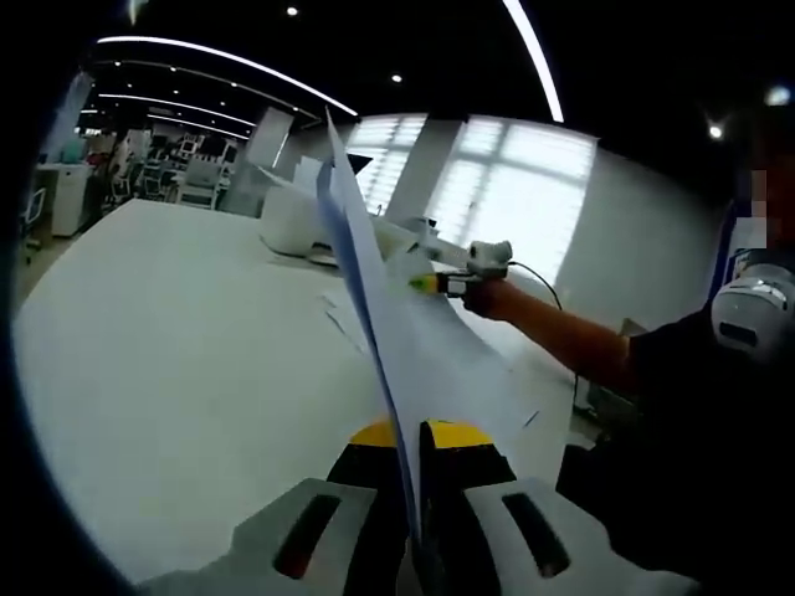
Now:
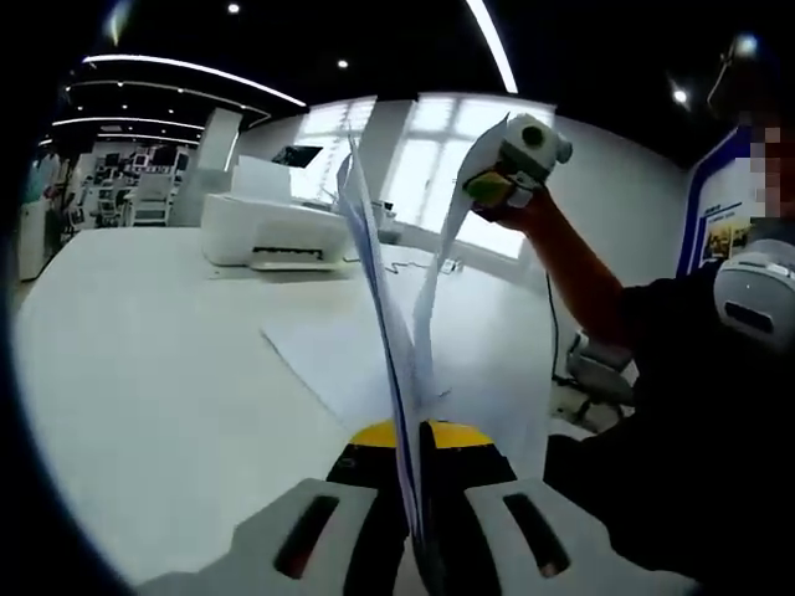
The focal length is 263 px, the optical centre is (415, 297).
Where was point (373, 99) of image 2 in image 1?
[424, 117]
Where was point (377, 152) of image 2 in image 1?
[423, 168]
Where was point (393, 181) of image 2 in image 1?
[438, 200]
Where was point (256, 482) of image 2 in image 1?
[324, 424]
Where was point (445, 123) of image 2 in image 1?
[493, 147]
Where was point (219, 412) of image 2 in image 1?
[290, 367]
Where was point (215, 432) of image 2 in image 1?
[287, 381]
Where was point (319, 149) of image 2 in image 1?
[369, 160]
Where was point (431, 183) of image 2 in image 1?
[475, 205]
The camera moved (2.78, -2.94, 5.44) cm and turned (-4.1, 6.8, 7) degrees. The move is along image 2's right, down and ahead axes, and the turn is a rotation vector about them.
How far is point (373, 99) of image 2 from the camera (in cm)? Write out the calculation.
In image 1: (424, 117)
Lens distortion: too large to triangulate
Depth ≈ 291.2 cm
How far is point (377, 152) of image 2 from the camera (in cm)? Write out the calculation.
In image 1: (423, 168)
Lens distortion: too large to triangulate
Depth ≈ 294.1 cm
